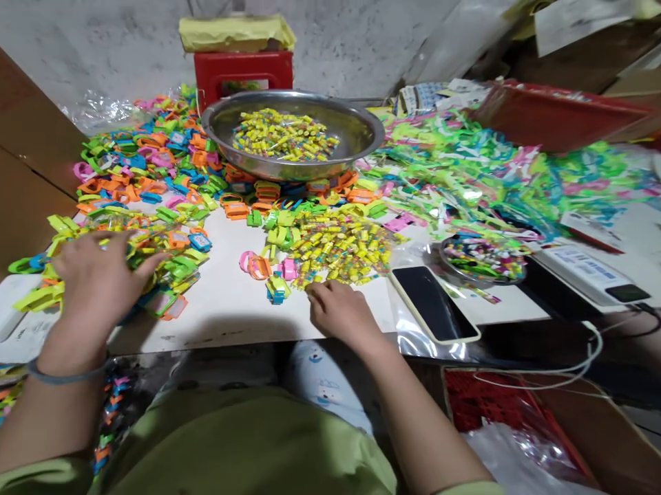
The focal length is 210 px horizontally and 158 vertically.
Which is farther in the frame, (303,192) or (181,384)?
(303,192)

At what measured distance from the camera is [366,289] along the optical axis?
451 mm

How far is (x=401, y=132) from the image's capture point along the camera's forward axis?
2.155ft

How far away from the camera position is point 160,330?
0.969 ft

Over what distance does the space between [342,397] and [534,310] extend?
0.395 m

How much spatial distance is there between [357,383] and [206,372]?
23.9 cm

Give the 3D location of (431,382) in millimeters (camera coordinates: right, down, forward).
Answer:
(211, 408, 592)

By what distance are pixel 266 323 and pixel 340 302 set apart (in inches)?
5.25

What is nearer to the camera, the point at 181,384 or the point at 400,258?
the point at 181,384

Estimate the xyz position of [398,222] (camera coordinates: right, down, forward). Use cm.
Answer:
(14.5, -7.8, 57.6)

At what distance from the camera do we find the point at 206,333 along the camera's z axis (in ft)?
1.014

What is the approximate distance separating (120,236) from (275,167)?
369 mm

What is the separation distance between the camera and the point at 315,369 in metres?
0.391

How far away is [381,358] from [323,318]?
90 millimetres

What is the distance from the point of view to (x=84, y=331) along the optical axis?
0.140 meters

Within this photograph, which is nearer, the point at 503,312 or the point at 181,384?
the point at 181,384

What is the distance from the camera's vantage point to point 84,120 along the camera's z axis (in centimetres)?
51.0

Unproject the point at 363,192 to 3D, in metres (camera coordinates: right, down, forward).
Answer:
(0.070, -0.179, 0.572)

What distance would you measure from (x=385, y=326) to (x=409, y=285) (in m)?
0.164

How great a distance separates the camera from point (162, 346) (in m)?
0.277

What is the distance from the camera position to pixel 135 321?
277 mm
